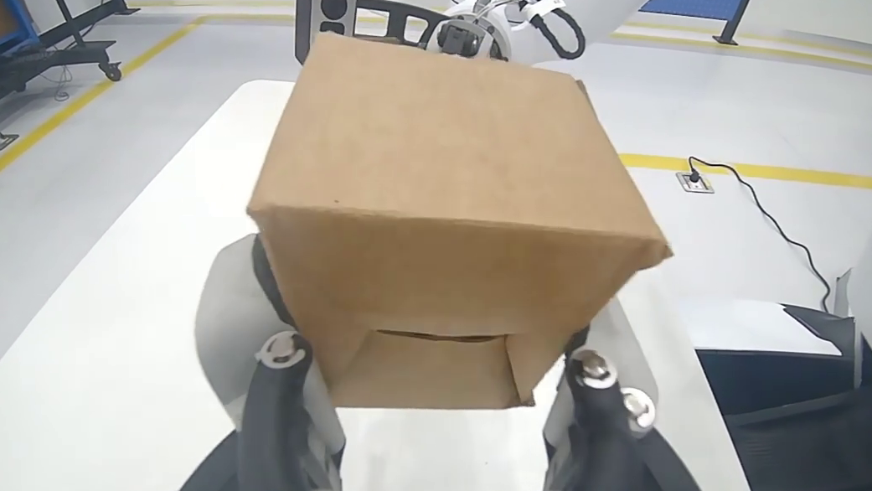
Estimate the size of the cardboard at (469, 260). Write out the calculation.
Actual size ~ 11.1 cm
Endpoints: (362, 40), (532, 388)
Size in the image = sqrt((532 - 362)**2 + (388 - 40)**2) = 387 px
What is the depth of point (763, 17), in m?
2.726
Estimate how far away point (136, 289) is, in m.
0.363
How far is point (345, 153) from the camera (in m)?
0.078
